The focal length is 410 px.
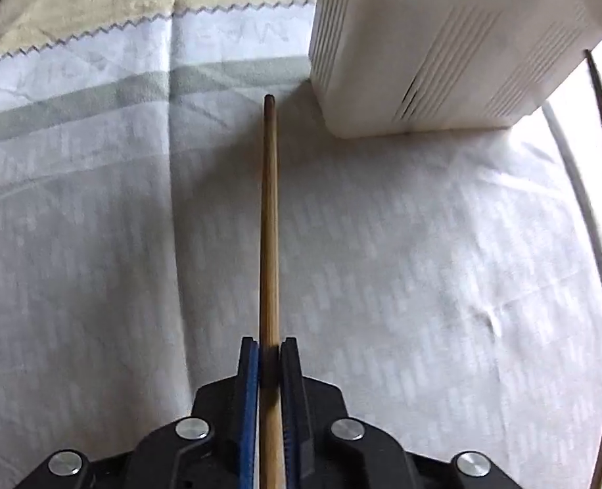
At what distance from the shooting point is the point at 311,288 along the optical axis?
0.180 meters

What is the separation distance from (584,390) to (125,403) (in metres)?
0.242

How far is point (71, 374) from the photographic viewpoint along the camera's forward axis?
152 millimetres

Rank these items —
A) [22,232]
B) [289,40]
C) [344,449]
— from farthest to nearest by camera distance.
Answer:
[289,40], [22,232], [344,449]

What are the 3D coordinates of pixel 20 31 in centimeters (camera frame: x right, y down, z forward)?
(-19.7, -15.6, 21.0)

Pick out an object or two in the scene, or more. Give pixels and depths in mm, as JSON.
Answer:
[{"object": "white utensil holder", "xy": [440, 18], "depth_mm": 126}]

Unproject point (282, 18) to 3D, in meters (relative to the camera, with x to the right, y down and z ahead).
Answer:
(-0.010, -0.146, 0.234)

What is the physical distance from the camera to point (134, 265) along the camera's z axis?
172 mm

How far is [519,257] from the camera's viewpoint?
199mm

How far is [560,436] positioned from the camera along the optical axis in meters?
0.170

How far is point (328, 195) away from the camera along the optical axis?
0.195 meters

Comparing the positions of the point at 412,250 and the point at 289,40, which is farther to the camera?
the point at 289,40

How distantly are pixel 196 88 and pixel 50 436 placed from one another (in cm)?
19.3

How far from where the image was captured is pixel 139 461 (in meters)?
0.064

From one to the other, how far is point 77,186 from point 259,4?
6.57 inches

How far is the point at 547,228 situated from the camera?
20.8 cm

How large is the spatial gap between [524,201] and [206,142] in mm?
182

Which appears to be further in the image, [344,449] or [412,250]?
[412,250]
